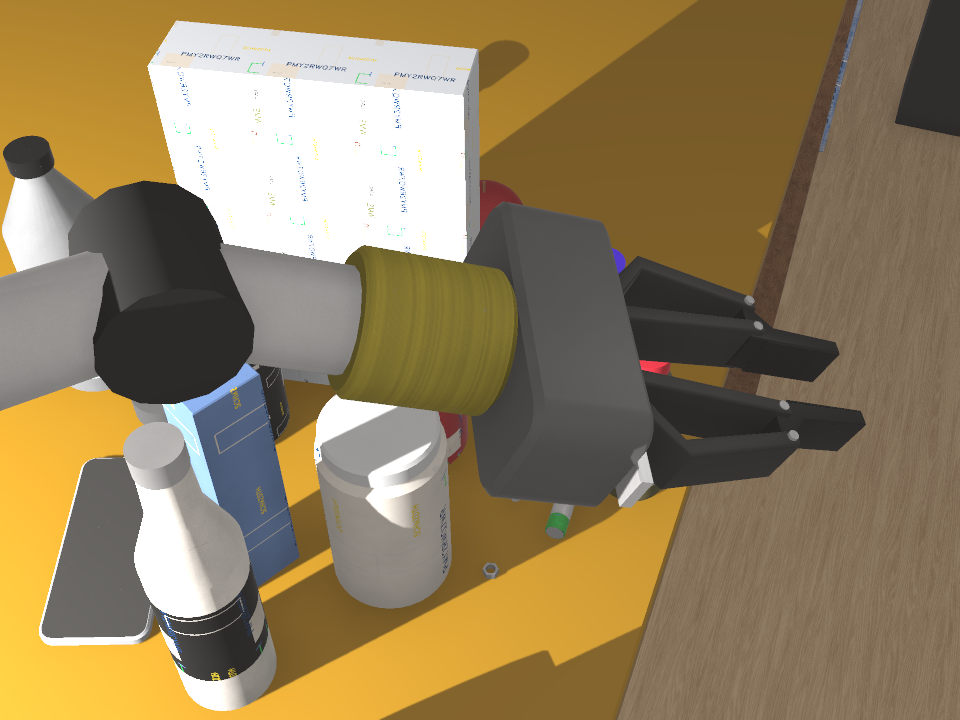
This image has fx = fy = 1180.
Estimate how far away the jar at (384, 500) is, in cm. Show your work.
Actual size ≈ 7.6 cm
Endpoints: (323, 503), (448, 497)
Apparent size = sqrt((448 - 323)^2 + (503 - 497)^2) = 125 px
Depth = focal length * actual size / apparent size = 1180 * 7.6 / 125 = 71.7 cm
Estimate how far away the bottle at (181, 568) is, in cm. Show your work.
Actual size ≈ 5.7 cm
Endpoints: (141, 580), (246, 550)
Apparent size = sqrt((246 - 141)^2 + (580 - 550)^2) = 109 px
Depth = focal length * actual size / apparent size = 1180 * 5.7 / 109 = 61.7 cm
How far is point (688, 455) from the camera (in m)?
0.462
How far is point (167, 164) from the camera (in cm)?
110.1
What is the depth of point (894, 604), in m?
1.834
